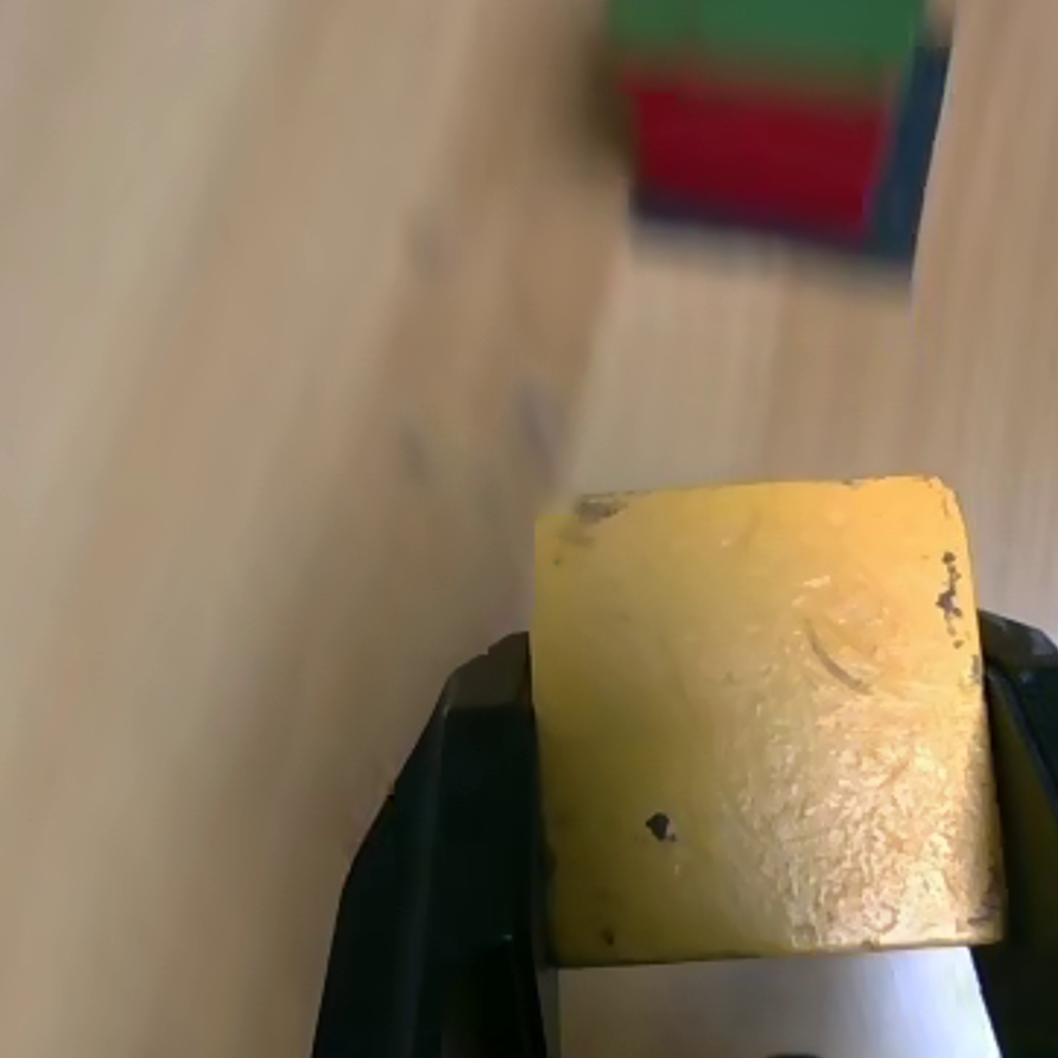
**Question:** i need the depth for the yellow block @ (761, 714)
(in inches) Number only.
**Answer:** 4.1

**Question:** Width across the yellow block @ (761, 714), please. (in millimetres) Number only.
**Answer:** 41

